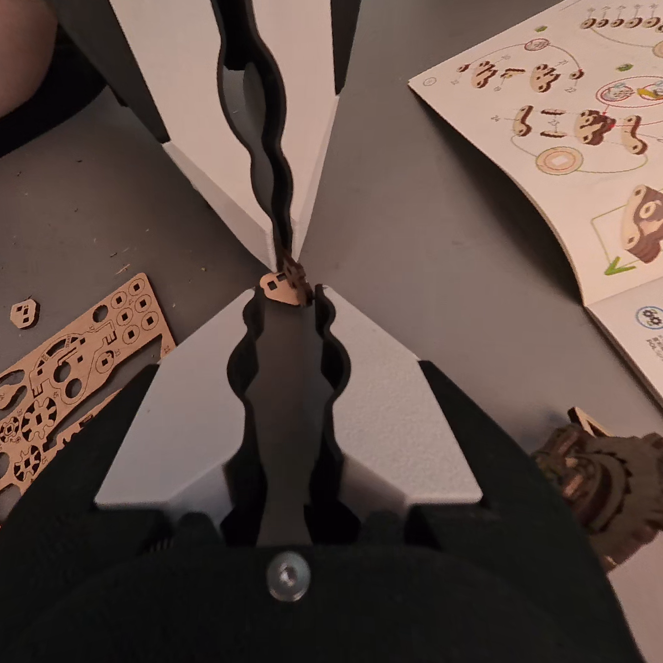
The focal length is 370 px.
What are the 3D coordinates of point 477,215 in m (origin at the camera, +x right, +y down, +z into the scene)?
(0.062, -0.051, 0.167)

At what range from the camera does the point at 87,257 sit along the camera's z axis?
20.8cm

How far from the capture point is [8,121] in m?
0.25

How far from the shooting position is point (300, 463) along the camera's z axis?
14.6 cm

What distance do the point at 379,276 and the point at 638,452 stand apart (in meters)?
0.10

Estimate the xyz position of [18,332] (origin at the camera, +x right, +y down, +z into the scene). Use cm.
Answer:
(-18.7, 0.1, 19.9)

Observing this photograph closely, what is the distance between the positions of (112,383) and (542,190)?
20.8 centimetres

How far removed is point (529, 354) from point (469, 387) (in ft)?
0.08

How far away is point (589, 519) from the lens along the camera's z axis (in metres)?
0.09

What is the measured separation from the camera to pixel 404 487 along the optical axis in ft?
0.22

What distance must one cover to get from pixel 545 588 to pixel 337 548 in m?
0.03

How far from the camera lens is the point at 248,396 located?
160 millimetres

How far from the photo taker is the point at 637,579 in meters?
0.12

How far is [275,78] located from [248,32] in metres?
0.01

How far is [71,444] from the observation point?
6.9 centimetres

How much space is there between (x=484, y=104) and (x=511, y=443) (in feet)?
0.55

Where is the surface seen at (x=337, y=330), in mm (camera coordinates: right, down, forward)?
(1, 0, 107)

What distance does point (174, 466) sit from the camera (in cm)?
6.7
